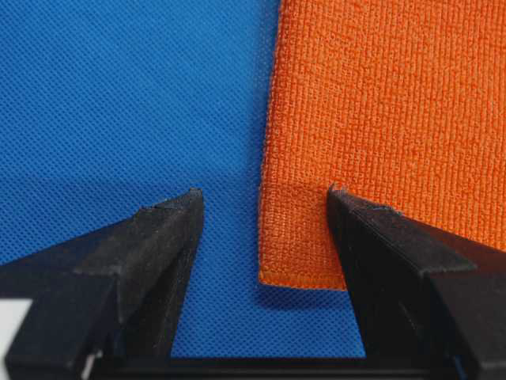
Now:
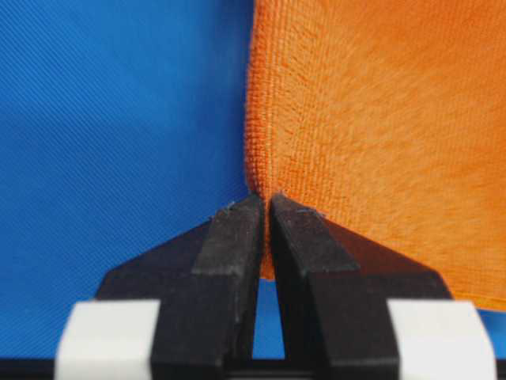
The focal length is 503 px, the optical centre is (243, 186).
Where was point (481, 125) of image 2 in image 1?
out of view
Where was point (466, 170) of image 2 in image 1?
out of view
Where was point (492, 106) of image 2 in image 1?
out of view
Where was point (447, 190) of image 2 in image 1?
out of view
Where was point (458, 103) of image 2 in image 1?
out of view
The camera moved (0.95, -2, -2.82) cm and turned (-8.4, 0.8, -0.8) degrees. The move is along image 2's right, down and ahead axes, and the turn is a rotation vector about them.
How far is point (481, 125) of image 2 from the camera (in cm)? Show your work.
Match in image 1: out of view, so can't triangulate
Depth by eye ≈ 18.9 cm
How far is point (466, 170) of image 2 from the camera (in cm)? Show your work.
Match in image 1: out of view, so can't triangulate
Depth by eye ≈ 18.9 cm
